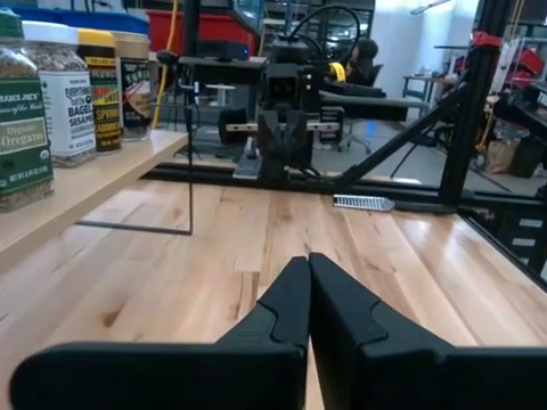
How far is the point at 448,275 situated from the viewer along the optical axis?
48.8 centimetres

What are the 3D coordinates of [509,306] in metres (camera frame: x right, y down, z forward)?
(0.278, 0.120, 0.426)

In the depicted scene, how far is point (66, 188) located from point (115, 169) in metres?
0.055

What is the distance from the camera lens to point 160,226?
1.836 feet

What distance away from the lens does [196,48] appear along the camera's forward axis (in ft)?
3.799

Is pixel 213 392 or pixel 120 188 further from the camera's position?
pixel 120 188

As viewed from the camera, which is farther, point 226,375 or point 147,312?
point 147,312

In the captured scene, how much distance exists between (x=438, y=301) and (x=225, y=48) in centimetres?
100.9

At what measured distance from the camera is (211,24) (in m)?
1.230

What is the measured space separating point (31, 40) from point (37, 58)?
0.040 ft

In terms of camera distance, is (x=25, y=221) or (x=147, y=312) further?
(x=147, y=312)

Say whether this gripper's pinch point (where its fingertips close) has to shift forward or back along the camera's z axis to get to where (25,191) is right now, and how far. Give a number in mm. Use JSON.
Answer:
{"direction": "forward", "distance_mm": 116}

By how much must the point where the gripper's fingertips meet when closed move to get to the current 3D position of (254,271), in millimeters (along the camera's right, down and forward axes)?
(-34, 63, 350)

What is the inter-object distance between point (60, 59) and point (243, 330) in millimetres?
296

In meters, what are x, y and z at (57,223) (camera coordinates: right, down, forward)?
(-0.130, 0.011, 0.221)

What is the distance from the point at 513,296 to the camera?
448 mm

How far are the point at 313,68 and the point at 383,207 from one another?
11.59 inches

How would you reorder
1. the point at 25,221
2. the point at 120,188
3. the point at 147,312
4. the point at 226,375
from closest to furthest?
the point at 226,375 → the point at 25,221 → the point at 120,188 → the point at 147,312

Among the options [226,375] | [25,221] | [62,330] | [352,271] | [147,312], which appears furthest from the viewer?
[352,271]

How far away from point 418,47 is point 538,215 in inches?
175.21

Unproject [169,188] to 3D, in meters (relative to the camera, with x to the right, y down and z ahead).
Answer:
(-0.204, -0.032, 0.725)

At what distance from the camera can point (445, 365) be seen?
0.112 ft

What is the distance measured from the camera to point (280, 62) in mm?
587

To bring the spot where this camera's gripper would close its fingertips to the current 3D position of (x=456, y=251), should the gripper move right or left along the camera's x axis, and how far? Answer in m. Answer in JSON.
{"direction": "right", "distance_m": 0.269}

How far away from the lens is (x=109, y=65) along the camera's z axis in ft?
1.108

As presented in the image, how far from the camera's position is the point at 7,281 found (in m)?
0.397

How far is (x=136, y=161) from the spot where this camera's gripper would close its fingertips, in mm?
277
